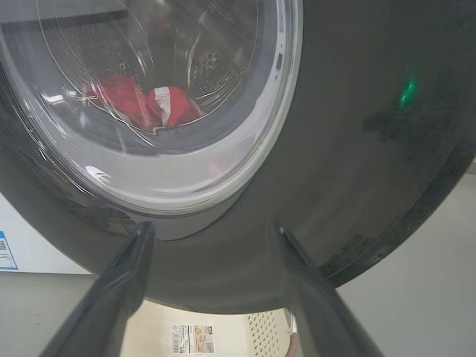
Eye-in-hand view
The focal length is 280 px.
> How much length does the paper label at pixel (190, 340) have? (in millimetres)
roughly 83 millimetres
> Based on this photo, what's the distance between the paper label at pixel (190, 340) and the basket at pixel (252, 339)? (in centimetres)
roughly 12.3 centimetres
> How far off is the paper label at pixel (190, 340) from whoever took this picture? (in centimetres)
roughly 54.5 centimetres
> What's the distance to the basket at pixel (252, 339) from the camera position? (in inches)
roughly 22.0 inches
